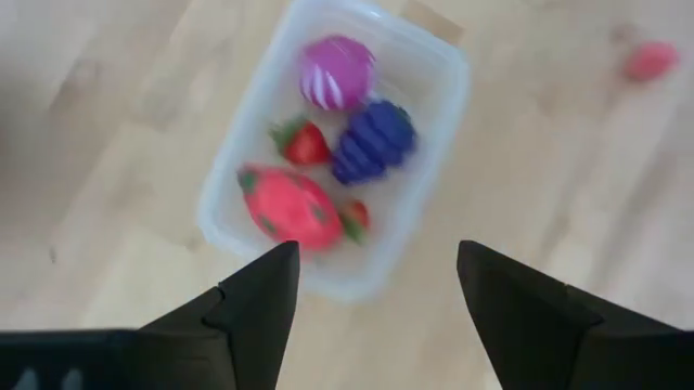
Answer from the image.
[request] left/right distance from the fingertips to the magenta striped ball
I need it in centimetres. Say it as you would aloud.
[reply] Two centimetres left
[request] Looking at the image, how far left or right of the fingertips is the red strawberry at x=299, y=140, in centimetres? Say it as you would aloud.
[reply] Four centimetres left
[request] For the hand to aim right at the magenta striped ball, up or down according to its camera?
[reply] Up
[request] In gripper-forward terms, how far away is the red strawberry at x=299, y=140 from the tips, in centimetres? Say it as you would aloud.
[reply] Thirteen centimetres
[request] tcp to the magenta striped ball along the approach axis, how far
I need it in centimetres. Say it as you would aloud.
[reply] Fourteen centimetres
